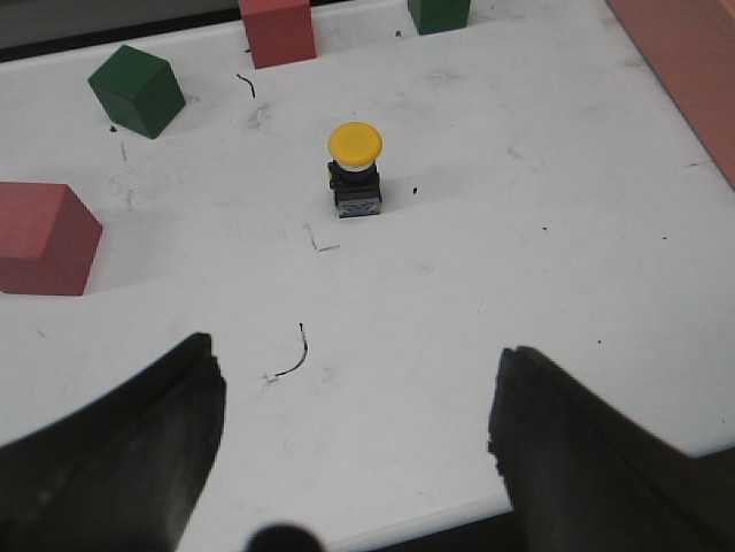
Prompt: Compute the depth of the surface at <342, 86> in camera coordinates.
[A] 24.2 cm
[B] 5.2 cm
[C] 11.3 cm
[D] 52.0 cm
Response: [D] 52.0 cm

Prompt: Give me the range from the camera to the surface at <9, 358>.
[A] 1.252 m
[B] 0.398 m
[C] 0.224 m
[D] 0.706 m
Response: [B] 0.398 m

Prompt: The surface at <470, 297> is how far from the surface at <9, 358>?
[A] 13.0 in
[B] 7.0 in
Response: [A] 13.0 in

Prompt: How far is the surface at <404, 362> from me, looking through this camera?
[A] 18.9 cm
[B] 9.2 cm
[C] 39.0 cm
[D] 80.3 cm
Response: [C] 39.0 cm

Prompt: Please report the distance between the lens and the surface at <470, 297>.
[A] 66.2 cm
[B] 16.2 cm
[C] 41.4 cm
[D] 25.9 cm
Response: [C] 41.4 cm

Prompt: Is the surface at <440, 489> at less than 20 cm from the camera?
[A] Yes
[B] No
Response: [B] No

